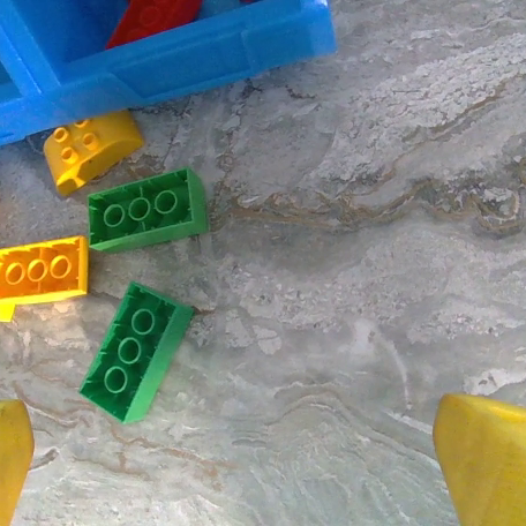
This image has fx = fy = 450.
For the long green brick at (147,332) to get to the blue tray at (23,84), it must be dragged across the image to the left.
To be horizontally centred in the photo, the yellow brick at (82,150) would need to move right.
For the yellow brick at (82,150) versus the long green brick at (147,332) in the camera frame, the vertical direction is up.
